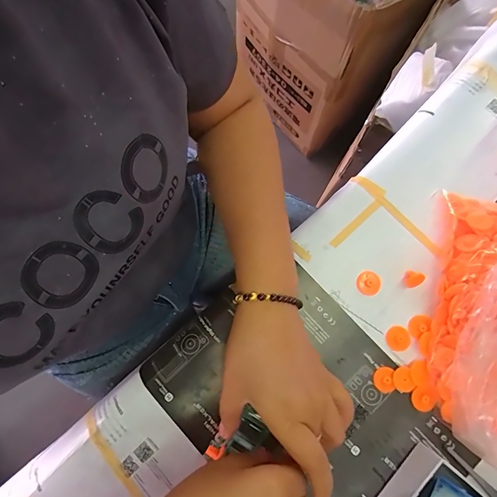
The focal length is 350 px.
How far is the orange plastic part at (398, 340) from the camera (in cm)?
32.6
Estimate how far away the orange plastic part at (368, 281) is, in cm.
33.7
